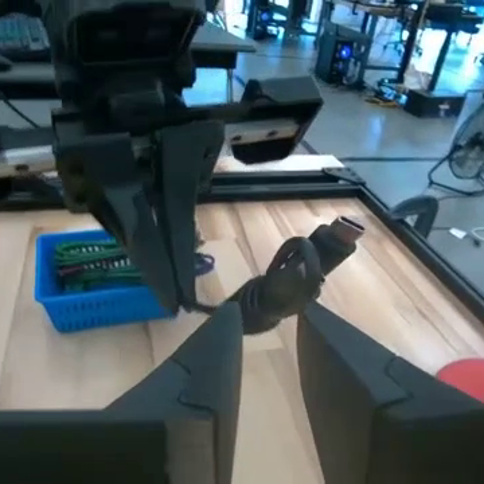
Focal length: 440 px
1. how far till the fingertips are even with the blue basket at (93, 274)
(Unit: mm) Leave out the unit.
325
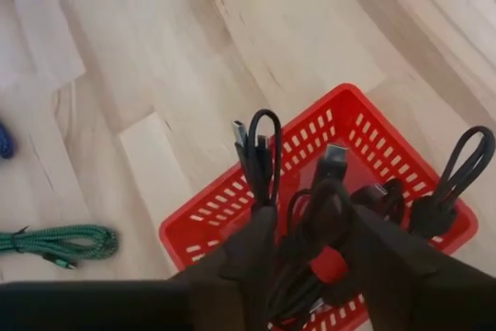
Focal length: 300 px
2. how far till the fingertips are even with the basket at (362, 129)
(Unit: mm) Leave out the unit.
99
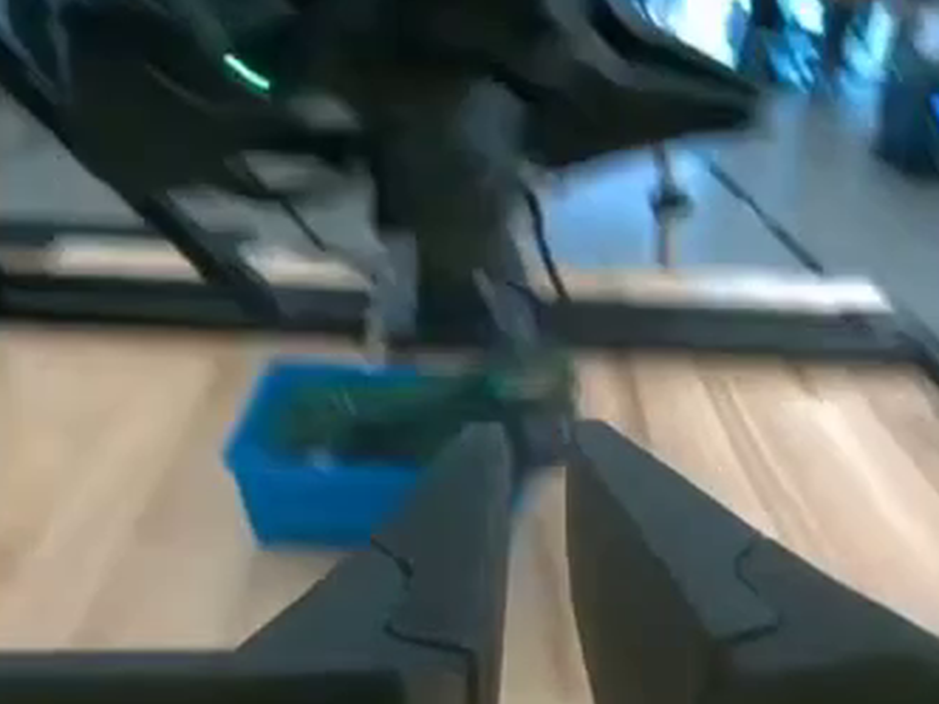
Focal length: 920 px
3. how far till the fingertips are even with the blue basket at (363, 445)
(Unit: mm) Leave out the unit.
308
